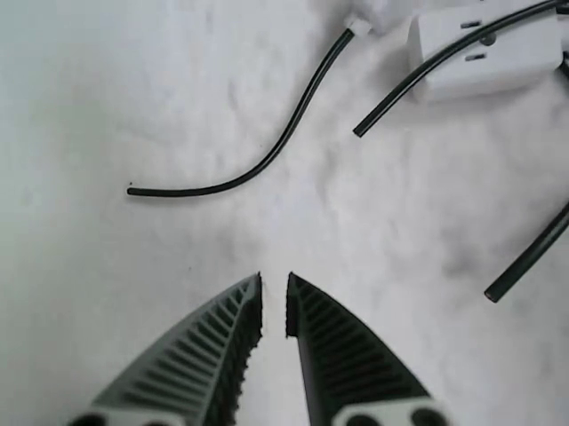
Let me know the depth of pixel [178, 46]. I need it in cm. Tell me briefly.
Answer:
16.5 cm, roughly.
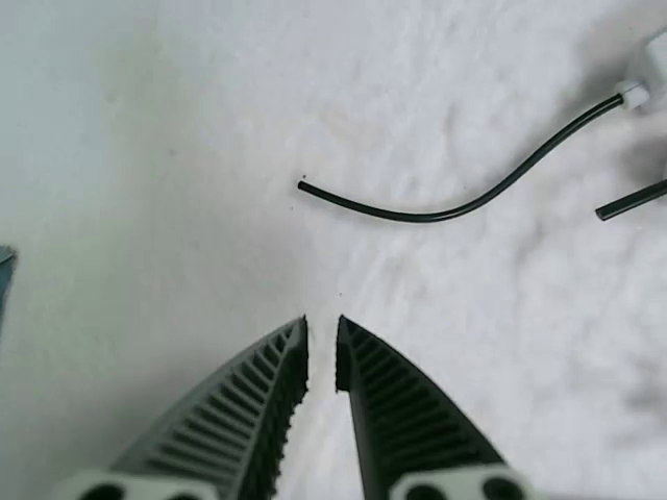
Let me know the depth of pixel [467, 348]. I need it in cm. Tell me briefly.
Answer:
15.3 cm, roughly.
